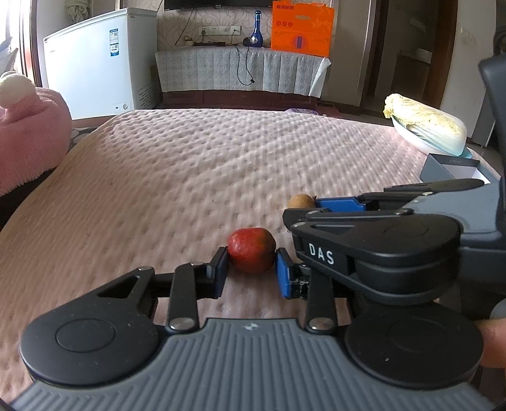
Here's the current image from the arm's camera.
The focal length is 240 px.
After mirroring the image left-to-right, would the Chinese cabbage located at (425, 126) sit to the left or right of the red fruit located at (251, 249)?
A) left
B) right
A

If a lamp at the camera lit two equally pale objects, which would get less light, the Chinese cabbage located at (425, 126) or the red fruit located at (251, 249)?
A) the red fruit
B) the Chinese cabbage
B

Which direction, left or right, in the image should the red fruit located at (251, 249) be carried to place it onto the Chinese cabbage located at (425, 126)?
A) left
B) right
B

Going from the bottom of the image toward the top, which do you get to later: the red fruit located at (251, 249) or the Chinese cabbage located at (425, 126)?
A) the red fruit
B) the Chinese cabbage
B

